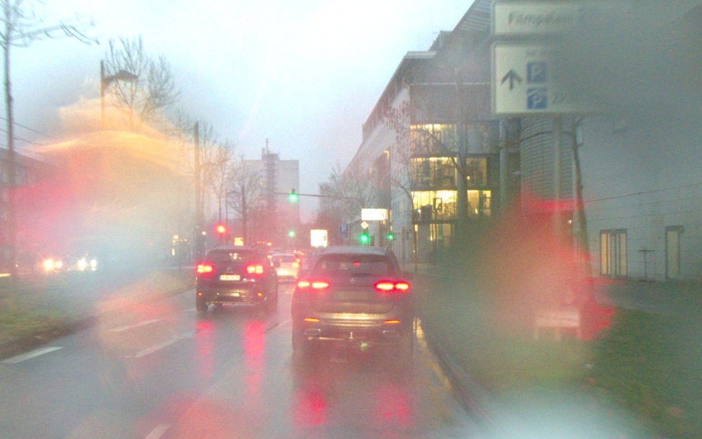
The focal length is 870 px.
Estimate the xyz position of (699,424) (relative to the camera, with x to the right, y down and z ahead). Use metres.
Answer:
(2.66, 1.50, 6.68)

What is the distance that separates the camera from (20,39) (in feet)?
57.9

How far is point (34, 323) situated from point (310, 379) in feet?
21.1

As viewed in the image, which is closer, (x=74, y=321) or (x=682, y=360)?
(x=682, y=360)

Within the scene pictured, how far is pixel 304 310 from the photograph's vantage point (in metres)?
12.3

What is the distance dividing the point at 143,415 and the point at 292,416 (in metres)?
4.20

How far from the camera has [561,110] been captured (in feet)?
40.6

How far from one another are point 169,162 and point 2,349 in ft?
106

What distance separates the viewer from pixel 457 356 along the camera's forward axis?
12.1 meters

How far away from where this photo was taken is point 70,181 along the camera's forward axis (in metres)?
68.9

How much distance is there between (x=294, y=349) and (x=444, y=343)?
2117 millimetres

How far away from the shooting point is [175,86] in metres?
30.2

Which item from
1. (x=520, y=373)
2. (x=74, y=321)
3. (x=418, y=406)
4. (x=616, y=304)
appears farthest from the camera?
(x=616, y=304)

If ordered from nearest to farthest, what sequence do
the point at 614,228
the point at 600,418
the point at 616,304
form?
the point at 600,418 < the point at 616,304 < the point at 614,228

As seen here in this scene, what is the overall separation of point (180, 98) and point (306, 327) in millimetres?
20339

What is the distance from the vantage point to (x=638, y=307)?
1863 cm

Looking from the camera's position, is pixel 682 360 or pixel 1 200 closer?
pixel 682 360

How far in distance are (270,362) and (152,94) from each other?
19.1m

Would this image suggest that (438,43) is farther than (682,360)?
Yes

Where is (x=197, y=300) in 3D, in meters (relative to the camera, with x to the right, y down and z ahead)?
(-3.72, 1.88, 20.85)

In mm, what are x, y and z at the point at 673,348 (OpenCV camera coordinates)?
(4291, 1646, 11665)

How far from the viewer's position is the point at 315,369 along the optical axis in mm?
12092

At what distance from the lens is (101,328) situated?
17.8m
